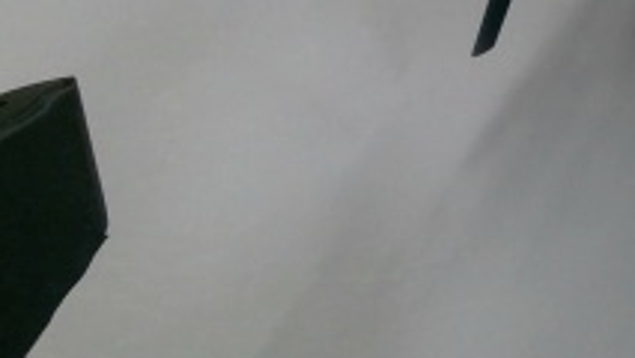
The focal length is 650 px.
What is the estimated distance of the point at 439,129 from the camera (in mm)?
206

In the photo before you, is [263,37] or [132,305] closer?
[132,305]

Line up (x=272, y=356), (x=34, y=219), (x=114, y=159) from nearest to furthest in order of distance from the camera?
(x=34, y=219) < (x=272, y=356) < (x=114, y=159)

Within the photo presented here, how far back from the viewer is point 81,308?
0.563ft

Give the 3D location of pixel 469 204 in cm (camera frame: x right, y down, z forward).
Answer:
(4.6, 0.8, 19.3)

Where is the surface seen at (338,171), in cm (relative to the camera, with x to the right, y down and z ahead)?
(0.7, -0.2, 19.6)

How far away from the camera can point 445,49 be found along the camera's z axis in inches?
8.75

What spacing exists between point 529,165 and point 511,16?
0.07 meters

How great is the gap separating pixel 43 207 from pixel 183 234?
106mm

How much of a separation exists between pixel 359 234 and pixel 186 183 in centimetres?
5.2

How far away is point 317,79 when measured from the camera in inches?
8.36

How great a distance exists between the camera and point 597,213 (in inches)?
7.62

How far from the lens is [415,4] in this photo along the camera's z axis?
0.761 ft

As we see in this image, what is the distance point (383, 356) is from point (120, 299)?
69 mm

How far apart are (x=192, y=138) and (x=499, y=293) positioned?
0.331ft

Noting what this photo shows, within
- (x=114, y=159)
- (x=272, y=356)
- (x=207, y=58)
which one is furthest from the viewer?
(x=207, y=58)

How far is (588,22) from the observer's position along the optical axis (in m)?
0.23

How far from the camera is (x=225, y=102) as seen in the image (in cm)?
20.6

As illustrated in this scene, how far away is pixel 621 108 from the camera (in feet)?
0.70

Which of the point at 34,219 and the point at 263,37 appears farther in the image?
the point at 263,37

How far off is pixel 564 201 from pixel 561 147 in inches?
0.79

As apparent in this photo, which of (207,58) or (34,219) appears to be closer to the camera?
(34,219)

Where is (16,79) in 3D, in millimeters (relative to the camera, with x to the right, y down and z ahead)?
(-90, -30, 205)
